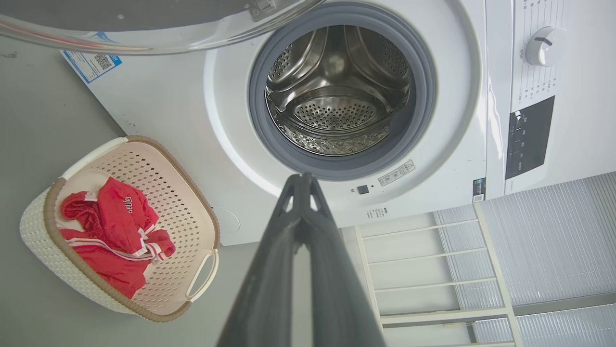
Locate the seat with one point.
Seat not visible.

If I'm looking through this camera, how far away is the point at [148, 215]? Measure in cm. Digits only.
54

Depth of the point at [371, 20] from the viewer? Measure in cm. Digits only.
36

